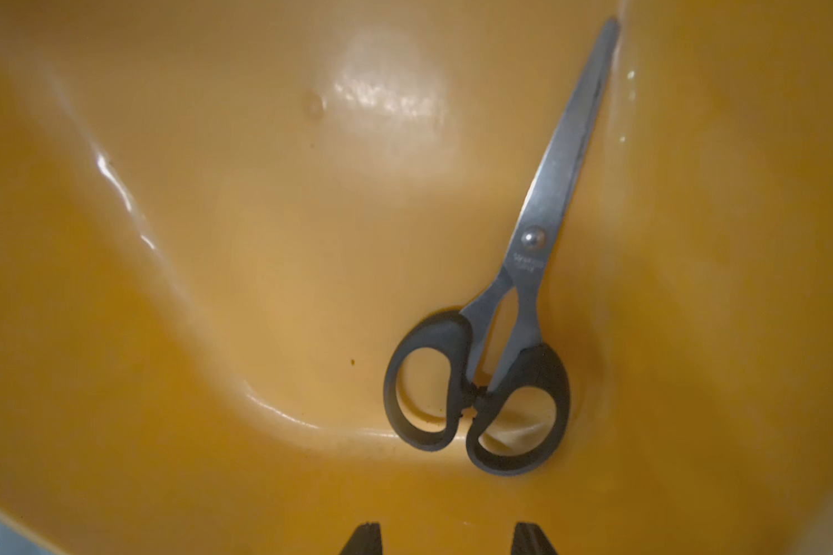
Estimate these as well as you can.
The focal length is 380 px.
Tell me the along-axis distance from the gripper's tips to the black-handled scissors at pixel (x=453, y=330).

~4.1 centimeters

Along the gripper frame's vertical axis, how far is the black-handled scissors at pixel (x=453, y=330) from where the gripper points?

3.2 centimeters up

